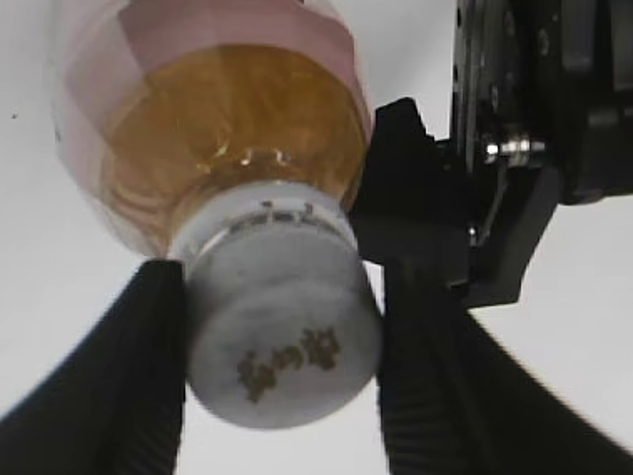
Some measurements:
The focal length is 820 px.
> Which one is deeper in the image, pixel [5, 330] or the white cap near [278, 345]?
Pixel [5, 330].
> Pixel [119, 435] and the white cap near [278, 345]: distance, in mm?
38mm.
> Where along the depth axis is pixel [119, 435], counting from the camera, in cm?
7.9cm.
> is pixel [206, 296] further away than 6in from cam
No.
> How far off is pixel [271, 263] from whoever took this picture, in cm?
11.4cm.
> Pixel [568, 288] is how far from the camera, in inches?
18.4in.
